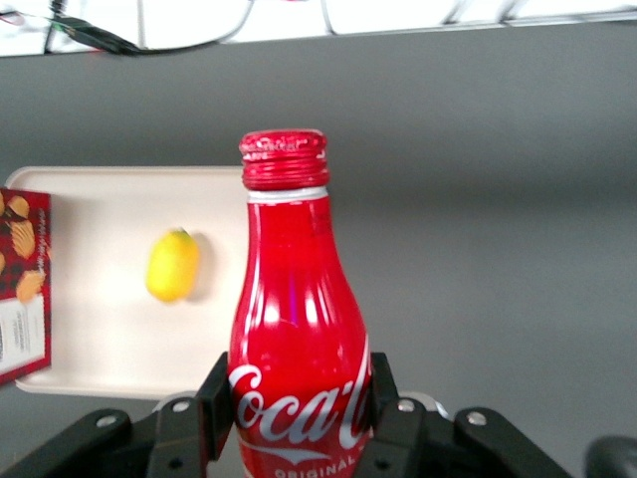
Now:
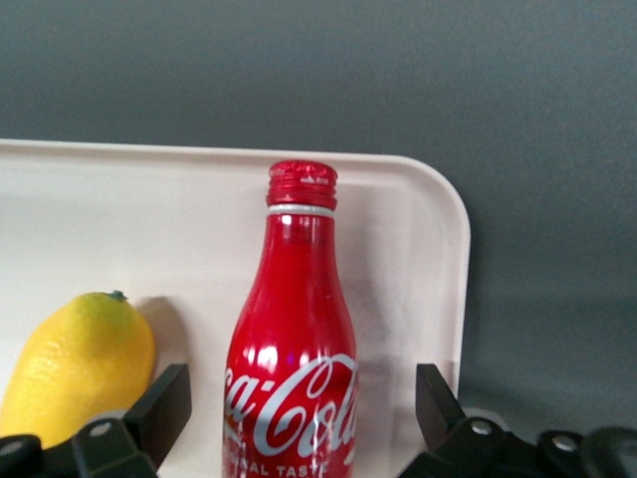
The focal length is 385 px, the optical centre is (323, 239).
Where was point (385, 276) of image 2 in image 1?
hidden
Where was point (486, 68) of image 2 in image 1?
[328, 129]
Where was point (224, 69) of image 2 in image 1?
[214, 130]
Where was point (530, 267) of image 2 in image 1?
[348, 211]
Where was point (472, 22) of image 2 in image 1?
[321, 108]
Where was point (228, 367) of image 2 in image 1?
moved
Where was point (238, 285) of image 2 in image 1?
[229, 228]
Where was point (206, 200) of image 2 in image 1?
[211, 191]
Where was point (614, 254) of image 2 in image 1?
[378, 203]
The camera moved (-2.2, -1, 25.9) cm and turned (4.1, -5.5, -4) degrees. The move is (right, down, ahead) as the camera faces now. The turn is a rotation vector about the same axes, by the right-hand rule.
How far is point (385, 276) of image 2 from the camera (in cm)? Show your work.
Match in image 1: hidden, so can't triangulate
Estimated depth ~ 18.1 cm
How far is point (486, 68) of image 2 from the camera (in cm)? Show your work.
Match in image 1: (328, 129)
Lens distortion: small
With the camera's turn undone = (328, 129) rotated by (-4.1, 5.5, 4) degrees = (371, 160)
Parallax in x = 371 - 486 = -115 px
Pixels from centre = 371 - 323 = 48 px
Depth = (focal length * move right - pixels from centre * move ahead) / parallax = (385 * (-2.2) - 48 * 25.9) / (-115) = (-847 - 1243.2) / (-115) = -2090.2 / (-115) = 18.2 cm
